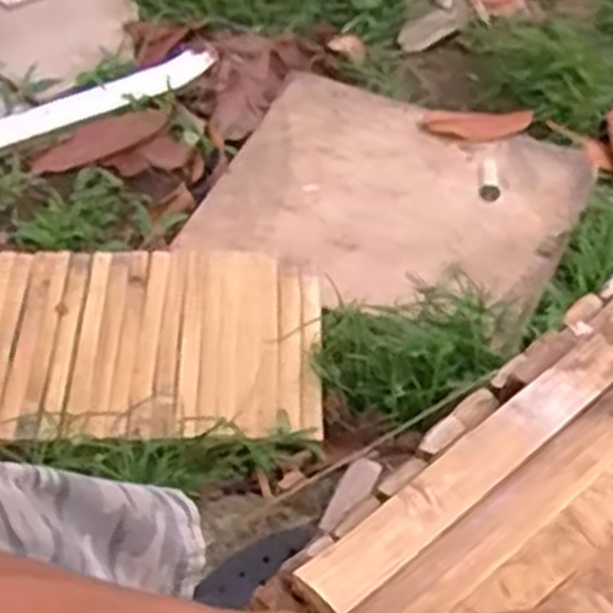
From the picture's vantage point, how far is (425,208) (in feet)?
4.47

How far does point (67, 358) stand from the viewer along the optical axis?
1.10 m

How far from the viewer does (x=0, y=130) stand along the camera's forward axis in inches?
54.09

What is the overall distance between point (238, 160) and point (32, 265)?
36.4cm

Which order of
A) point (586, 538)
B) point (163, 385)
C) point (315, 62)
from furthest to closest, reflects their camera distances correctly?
point (315, 62) > point (163, 385) > point (586, 538)

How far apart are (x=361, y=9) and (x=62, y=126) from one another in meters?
0.54

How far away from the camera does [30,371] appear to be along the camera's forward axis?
1077 mm

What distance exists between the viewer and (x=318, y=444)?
1030 millimetres

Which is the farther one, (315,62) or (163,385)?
(315,62)

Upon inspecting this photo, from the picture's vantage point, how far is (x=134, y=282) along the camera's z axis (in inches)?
46.03

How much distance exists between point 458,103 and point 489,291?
0.57m

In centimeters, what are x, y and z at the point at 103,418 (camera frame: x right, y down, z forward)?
(-21.2, 11.7, 100.5)

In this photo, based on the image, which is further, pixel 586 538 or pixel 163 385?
pixel 163 385

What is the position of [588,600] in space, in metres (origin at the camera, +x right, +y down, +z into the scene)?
(0.107, 0.113, 0.379)

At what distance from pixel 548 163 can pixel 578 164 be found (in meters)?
0.04

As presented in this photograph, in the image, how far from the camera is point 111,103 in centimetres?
144.6

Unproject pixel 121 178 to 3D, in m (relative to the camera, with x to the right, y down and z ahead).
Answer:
(-0.256, -0.174, 1.363)

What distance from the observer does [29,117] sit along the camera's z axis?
55.39 inches

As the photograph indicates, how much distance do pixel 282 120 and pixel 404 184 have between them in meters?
0.23

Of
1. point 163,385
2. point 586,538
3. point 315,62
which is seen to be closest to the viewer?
point 586,538

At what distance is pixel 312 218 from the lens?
1.33 metres

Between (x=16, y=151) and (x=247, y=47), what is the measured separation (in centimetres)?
42.8
